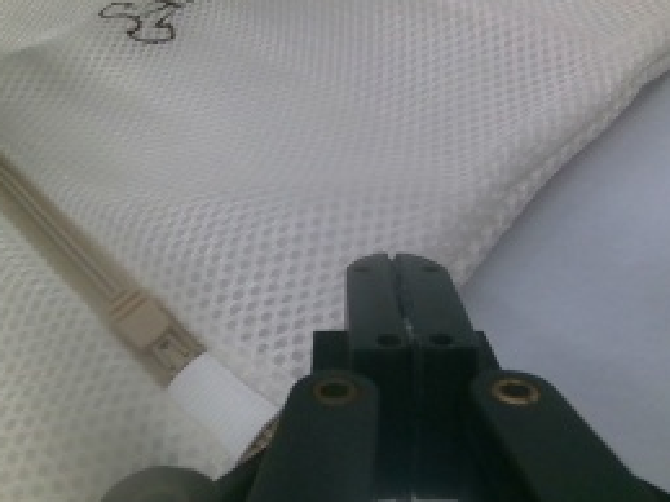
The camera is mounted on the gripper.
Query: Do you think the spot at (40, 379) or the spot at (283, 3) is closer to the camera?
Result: spot at (40, 379)
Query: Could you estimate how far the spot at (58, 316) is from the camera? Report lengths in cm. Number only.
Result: 13.2
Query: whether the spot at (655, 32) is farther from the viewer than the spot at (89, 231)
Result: yes
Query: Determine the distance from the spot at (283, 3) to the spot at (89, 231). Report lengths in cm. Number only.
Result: 13.7
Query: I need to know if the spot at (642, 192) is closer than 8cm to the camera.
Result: no
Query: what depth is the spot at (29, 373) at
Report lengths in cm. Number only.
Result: 11.7
